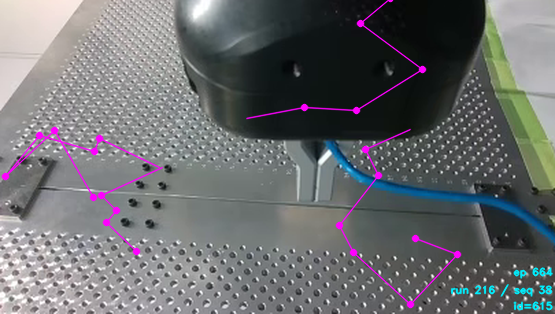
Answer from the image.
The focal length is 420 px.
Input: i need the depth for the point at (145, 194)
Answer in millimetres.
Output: 547 mm
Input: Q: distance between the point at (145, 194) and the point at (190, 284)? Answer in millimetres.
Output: 145 mm
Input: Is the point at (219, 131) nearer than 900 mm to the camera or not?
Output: yep
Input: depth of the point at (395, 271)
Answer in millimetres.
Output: 475 mm
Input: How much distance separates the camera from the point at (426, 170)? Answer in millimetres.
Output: 579 mm
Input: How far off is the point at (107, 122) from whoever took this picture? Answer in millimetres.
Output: 639 mm
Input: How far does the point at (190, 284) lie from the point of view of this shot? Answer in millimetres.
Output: 465 mm
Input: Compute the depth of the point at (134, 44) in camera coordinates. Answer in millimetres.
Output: 781 mm
